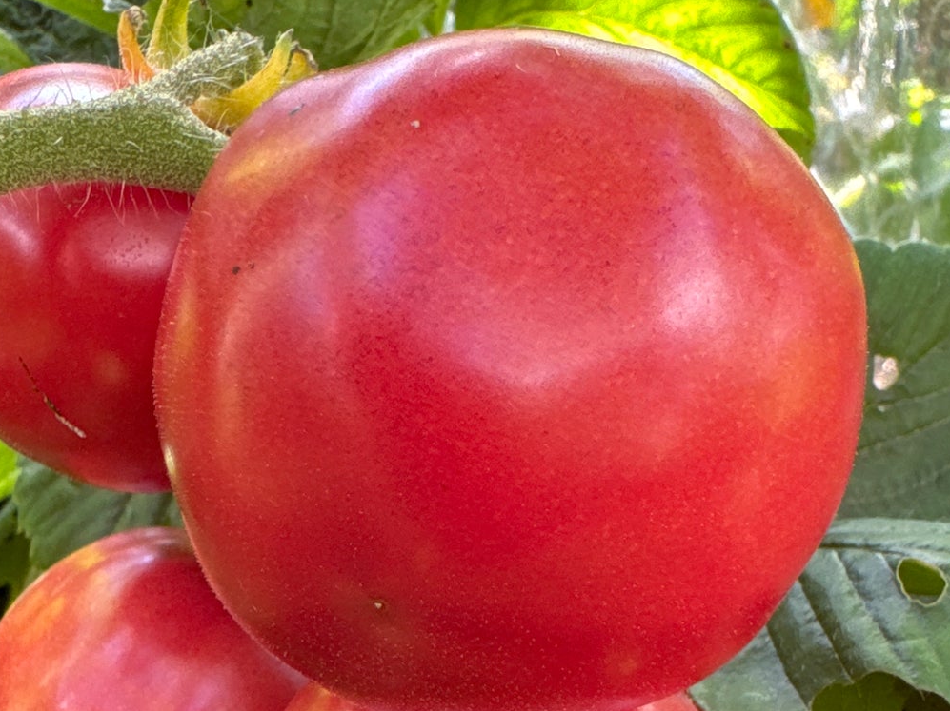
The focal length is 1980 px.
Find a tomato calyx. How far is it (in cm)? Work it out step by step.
Pixel: (178, 50)
Endpoints: (120, 22), (281, 89)
Size in the image = √((281 - 120)² + (89 - 22)²) = 174 px
True size ≈ 2.3 cm
Depth = focal length × true size / size in the image = 1980 × 2.3 / 174 = 26.2 cm
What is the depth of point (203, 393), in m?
0.205
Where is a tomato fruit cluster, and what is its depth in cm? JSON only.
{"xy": [467, 608], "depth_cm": 20.3}
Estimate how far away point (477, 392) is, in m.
0.195
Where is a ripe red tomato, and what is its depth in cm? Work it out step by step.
Pixel: (509, 375)
Endpoints: (184, 513), (845, 232)
Size in the image = √((845 - 184)² + (513 - 232)²) = 718 px
True size ≈ 7.2 cm
Depth = focal length × true size / size in the image = 1980 × 7.2 / 718 = 19.9 cm
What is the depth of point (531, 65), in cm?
20.3
